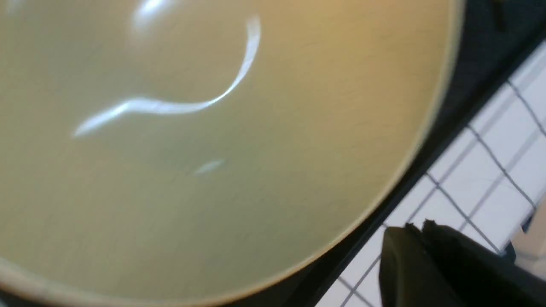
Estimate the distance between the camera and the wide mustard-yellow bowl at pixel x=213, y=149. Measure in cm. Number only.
19.1

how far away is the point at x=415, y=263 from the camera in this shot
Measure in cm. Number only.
9.4

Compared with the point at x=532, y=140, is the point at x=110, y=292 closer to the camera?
Yes.

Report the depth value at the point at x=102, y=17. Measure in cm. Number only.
18.4

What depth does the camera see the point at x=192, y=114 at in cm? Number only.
19.8

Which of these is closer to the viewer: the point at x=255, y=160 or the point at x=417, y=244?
point at x=417, y=244

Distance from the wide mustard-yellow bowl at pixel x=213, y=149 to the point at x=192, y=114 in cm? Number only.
2.3

